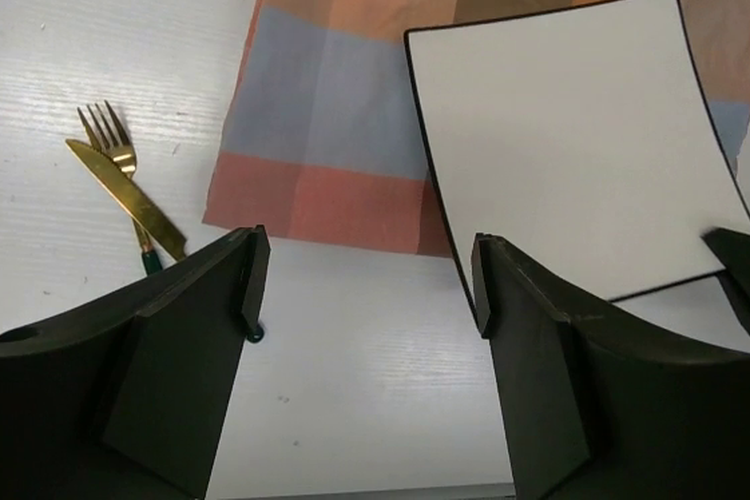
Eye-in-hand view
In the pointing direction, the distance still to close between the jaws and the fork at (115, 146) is 16.7 cm.
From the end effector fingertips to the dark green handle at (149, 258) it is 28.1 cm.
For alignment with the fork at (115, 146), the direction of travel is left.
